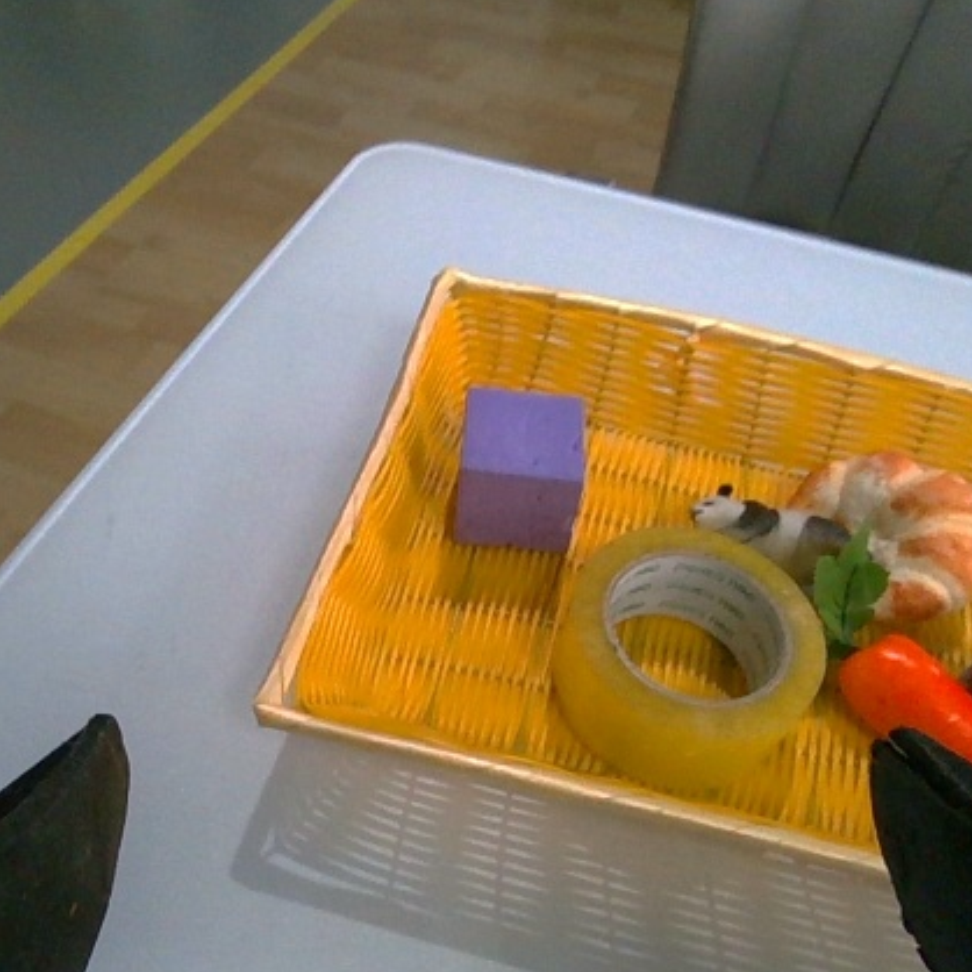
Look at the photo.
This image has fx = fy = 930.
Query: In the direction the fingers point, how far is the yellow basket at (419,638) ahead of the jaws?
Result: 29.3 cm in the pointing direction.
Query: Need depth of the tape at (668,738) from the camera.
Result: Around 37.1 cm.
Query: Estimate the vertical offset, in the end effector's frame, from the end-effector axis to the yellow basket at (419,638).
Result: Move the gripper 18.9 cm down.
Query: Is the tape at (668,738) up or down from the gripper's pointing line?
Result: It's down in the gripper's frame.
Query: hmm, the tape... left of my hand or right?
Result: Hmm, right.
